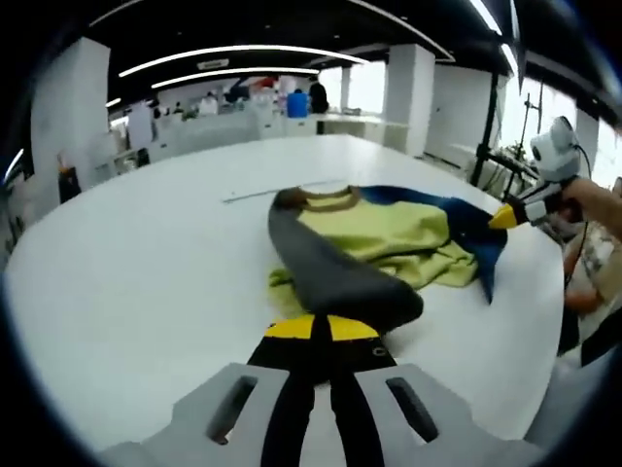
**Question:** What's the distance to pixel (323, 103) from the camera position? Report lengths in meters. Answer in JSON.
**Answer:** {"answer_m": 3.75}

**Question:** How far is pixel (295, 338) from me, looking through this camera? Report lengths in meters. Answer in JSON.
**Answer:** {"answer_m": 0.09}

**Question:** Which one's further back, pixel (465, 322) or pixel (180, 211)? Answer in JSON.
**Answer:** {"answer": "pixel (180, 211)"}

